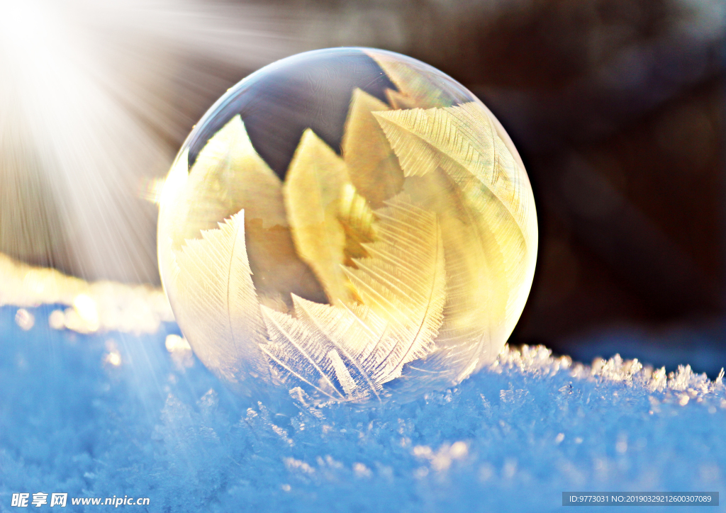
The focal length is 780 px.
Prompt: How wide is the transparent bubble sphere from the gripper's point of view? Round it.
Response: 2 in

